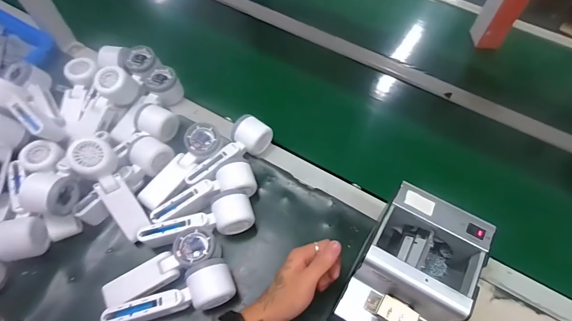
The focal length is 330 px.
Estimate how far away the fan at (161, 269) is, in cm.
47.6
